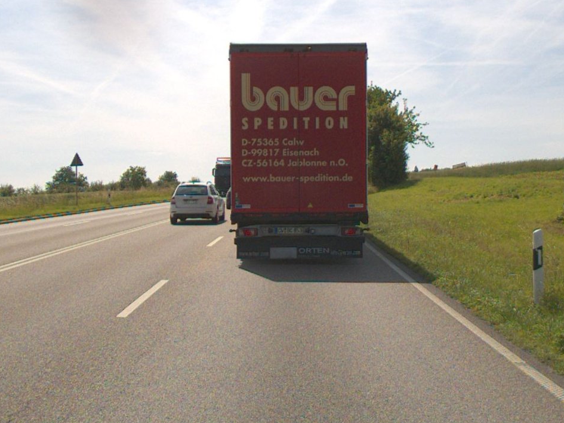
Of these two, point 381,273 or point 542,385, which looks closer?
point 542,385

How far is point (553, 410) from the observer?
21.3ft

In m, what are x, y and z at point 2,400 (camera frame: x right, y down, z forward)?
(-1.96, 1.26, 6.81)

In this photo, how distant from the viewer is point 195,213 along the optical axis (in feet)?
110

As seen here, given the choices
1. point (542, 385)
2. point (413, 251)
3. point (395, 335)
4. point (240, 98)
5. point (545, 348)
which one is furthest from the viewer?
point (413, 251)

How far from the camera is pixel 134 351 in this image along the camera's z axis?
8.76m

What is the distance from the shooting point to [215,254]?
20154mm

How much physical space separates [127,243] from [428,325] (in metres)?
14.7

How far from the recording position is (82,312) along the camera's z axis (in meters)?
11.4

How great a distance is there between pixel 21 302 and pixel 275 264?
6.41 m

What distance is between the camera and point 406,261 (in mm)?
18256

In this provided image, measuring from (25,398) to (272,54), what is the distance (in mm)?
11203

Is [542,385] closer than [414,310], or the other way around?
[542,385]

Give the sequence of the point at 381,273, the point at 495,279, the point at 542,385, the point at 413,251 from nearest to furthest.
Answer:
the point at 542,385 < the point at 495,279 < the point at 381,273 < the point at 413,251

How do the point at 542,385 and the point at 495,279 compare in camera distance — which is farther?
the point at 495,279

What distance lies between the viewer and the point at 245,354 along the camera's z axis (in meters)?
8.68

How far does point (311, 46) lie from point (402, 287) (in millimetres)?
5698

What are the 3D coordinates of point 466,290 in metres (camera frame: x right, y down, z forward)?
(2.49, 1.02, 13.01)

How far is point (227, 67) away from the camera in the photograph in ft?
56.6

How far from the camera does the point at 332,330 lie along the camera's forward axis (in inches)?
392

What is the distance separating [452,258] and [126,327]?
30.5 feet

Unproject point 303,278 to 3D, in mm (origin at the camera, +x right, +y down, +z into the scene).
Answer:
(337, 1013, 15220)

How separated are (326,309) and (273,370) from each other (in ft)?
12.1
